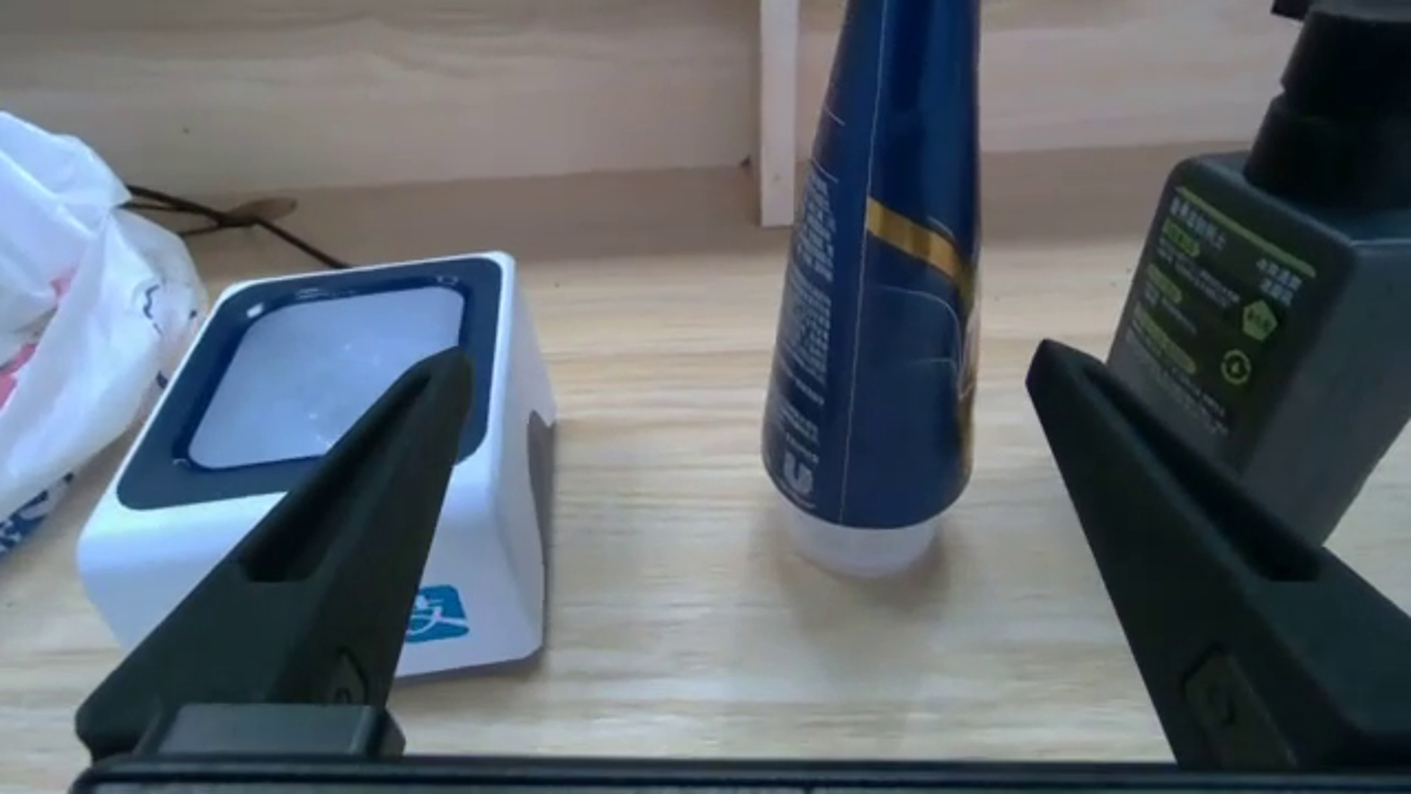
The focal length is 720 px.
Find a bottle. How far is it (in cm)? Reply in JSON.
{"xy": [1235, 309], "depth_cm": 16.5}
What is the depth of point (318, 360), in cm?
20.0
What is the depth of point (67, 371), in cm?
25.7
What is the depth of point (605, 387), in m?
0.290
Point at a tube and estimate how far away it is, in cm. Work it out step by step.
Pixel: (885, 287)
Edges: (786, 279), (977, 291)
Span in pixels = sqrt((977 - 786)**2 + (291 - 279)**2) = 191 px
Real span ~ 4.0 cm
Depth = focal length * real span / span in pixels = 720 * 4.0 / 191 = 15.1 cm
